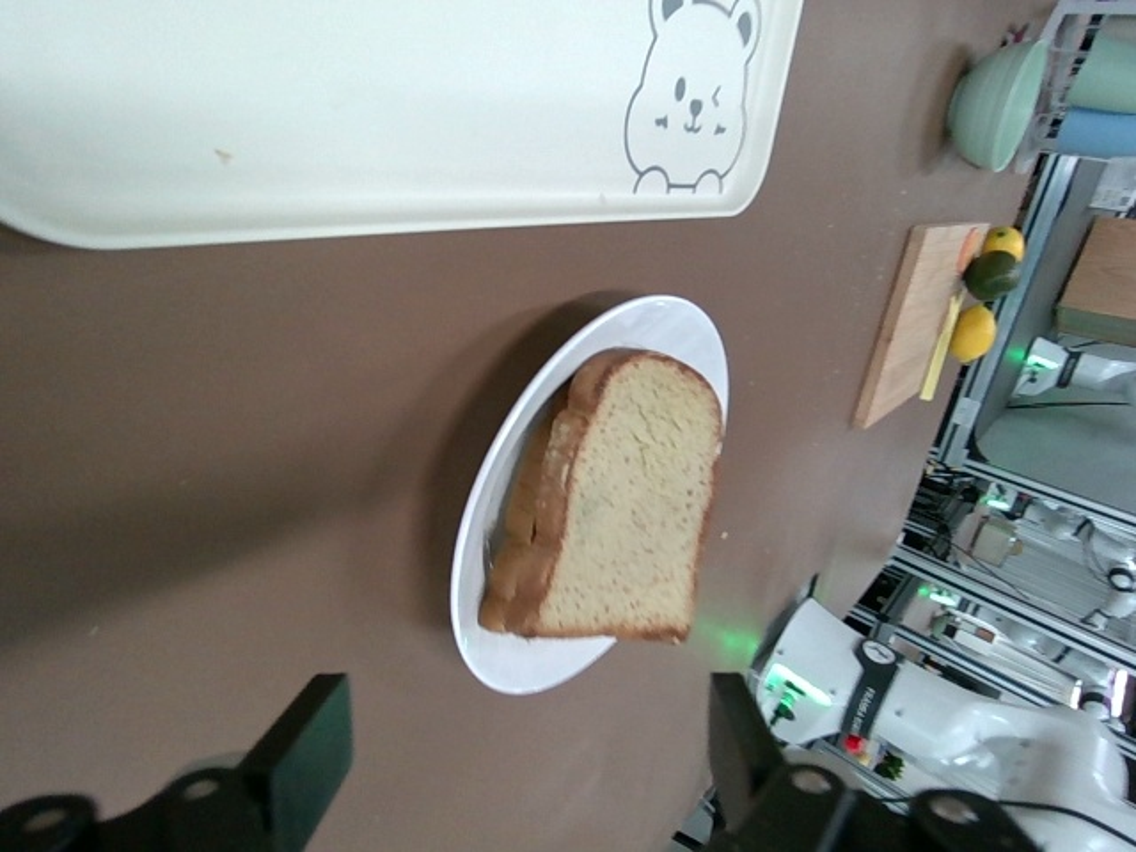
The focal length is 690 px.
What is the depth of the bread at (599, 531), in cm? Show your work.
True size ≈ 13.5 cm
Edge pixels: (582, 636), (629, 351)
Size in pixels = sqrt((629 - 582)^2 + (636 - 351)^2) = 289 px
Depth = focal length * true size / size in pixels = 690 * 13.5 / 289 = 32.2 cm
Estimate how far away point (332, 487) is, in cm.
25.4
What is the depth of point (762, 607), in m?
0.795
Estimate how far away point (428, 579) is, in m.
0.314
